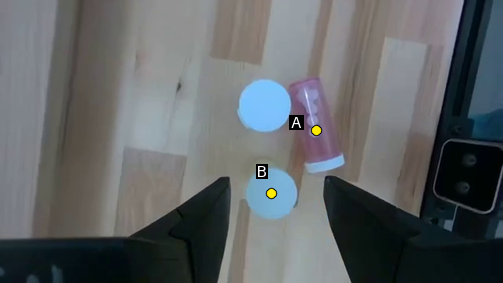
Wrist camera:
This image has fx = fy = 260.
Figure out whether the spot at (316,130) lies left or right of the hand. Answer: Right.
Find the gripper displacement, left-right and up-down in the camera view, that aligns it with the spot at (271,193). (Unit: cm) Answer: Left 0.1 cm, down 1.2 cm.
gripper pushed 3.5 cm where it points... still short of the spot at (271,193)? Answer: No.
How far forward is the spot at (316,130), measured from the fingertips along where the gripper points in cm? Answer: About 7.6 cm.
